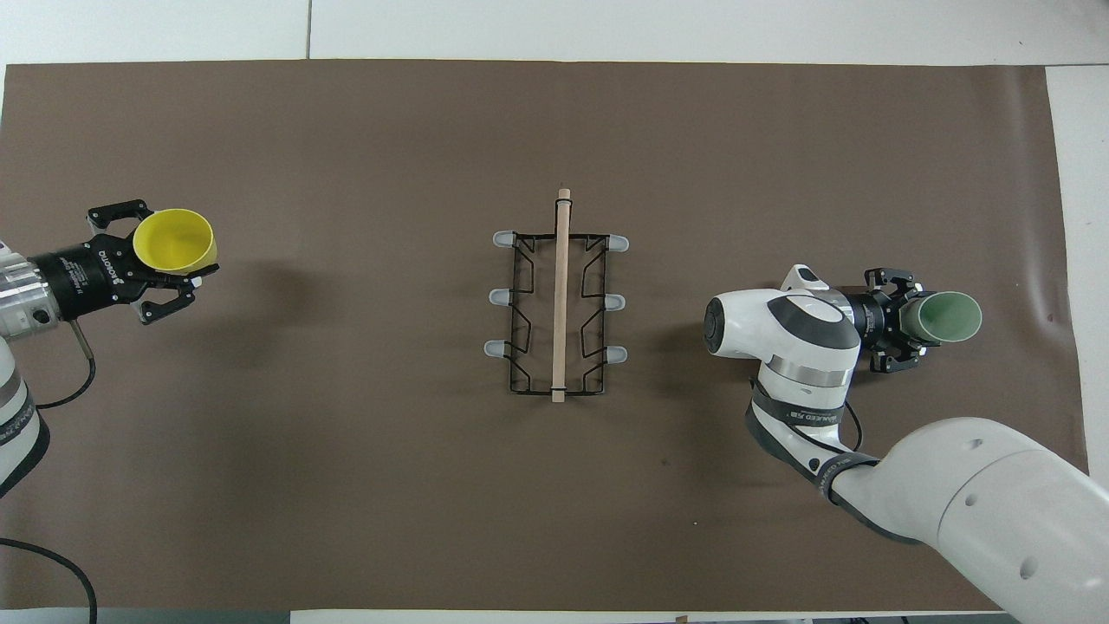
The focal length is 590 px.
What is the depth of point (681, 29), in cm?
91.2
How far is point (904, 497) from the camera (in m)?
0.48
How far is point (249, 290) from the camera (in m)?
0.85
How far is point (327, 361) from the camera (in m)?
0.85
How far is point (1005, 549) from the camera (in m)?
0.39
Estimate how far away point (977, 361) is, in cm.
84.8
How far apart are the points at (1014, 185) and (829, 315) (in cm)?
49.0
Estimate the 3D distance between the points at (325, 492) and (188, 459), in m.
0.20
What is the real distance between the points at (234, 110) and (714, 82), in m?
0.72
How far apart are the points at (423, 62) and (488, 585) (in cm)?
76.2
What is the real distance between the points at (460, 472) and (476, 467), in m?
0.02
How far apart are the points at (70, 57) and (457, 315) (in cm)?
72.8
